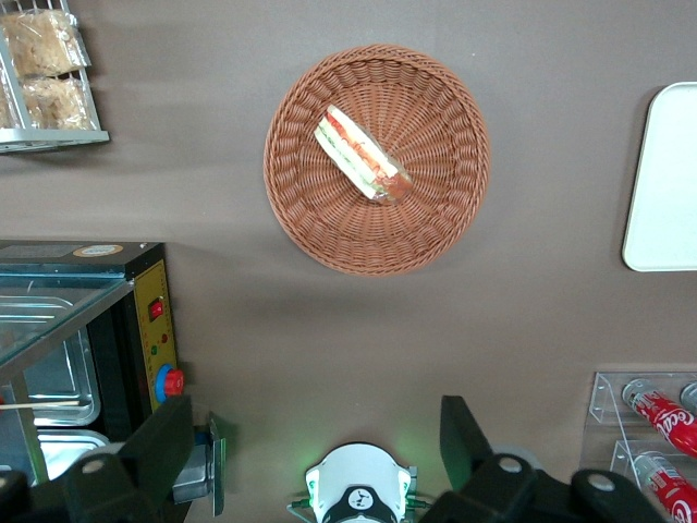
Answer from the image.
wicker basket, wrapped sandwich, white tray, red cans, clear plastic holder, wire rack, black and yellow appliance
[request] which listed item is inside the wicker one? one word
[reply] sandwich
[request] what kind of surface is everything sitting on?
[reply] A plain, smooth grey-brown surface, like a tabletop.
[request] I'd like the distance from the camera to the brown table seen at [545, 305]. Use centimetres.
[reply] roughly 66.6 centimeters
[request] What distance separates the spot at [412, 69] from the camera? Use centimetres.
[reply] roughly 51.8 centimeters
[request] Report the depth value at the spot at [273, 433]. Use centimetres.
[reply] roughly 74.1 centimeters
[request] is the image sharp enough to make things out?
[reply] Yes, it's mostly in focus and evenly lit, with soft shadows.
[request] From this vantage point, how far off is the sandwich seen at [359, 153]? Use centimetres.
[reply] roughly 50.2 centimeters
